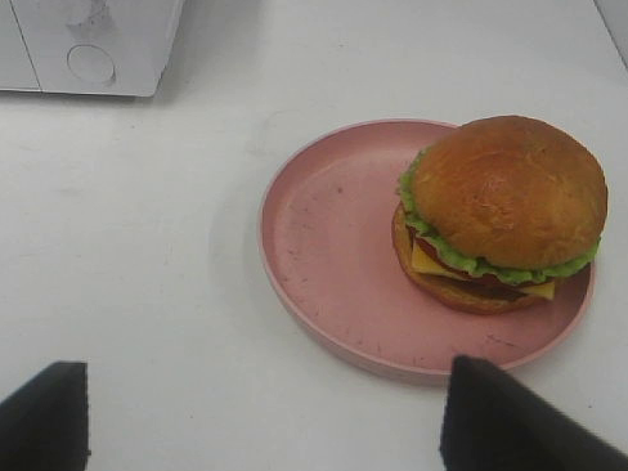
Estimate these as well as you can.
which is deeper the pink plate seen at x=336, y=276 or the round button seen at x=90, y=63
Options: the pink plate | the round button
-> the round button
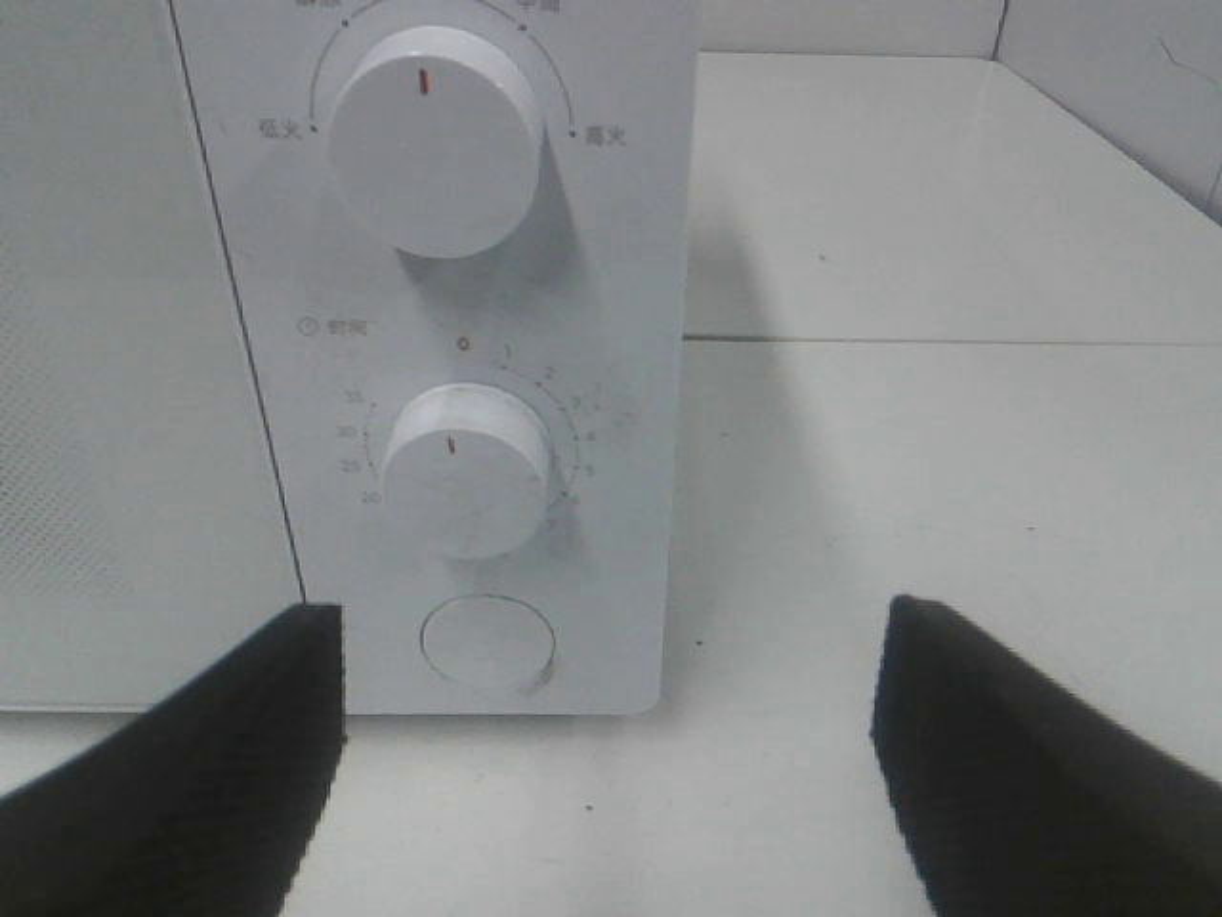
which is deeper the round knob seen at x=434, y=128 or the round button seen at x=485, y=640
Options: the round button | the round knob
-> the round button
